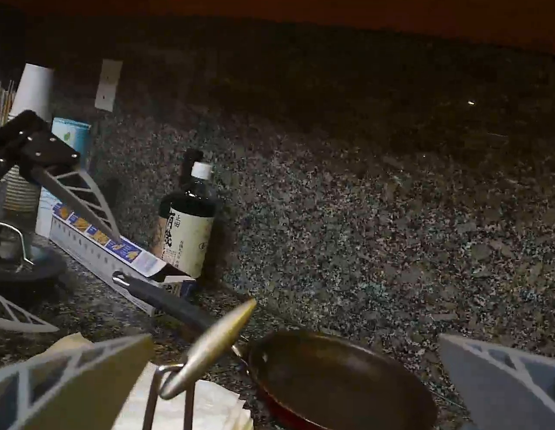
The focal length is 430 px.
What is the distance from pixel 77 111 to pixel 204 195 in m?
0.537

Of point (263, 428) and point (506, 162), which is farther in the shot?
point (506, 162)

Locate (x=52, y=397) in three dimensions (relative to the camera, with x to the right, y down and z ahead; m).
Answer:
(-0.041, 0.033, 0.072)

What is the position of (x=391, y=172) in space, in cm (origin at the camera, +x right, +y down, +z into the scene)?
(15.6, -5.9, 57.3)

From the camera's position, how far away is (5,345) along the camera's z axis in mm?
403

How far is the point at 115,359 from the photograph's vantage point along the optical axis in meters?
0.092

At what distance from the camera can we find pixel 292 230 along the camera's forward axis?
2.161 feet

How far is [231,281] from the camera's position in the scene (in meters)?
0.725

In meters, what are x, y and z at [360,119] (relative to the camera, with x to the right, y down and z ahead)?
(0.117, -0.138, 0.598)

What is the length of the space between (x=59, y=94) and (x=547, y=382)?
1186 mm

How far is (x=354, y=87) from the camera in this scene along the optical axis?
1.980ft

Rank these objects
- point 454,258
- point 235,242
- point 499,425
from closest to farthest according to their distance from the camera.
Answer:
point 499,425 < point 454,258 < point 235,242

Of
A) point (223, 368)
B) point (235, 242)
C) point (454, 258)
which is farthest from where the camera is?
point (235, 242)

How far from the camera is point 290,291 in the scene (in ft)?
2.169

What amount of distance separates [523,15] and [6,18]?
123.9 cm

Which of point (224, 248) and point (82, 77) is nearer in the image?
point (224, 248)

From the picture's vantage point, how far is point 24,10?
3.522 ft

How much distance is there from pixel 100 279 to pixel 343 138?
16.53 inches

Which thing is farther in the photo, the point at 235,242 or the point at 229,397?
the point at 235,242

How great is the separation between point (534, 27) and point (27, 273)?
0.661m

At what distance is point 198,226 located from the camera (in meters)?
0.639

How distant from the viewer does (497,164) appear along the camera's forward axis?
0.497 metres

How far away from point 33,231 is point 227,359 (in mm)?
485
